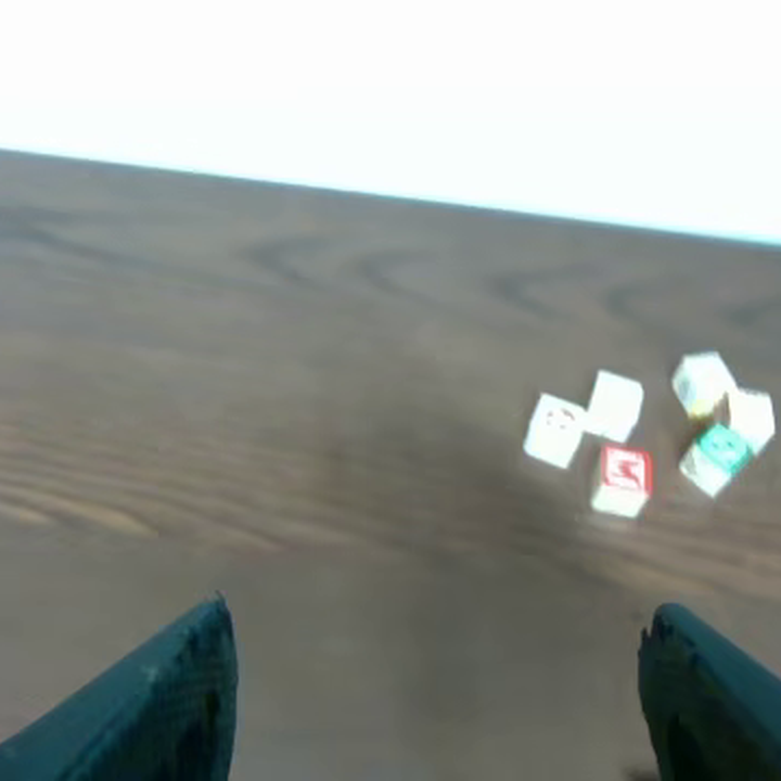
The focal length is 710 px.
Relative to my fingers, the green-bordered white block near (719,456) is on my right.
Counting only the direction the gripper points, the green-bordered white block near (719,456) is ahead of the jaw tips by 321mm.
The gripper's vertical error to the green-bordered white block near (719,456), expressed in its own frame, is 166mm down.
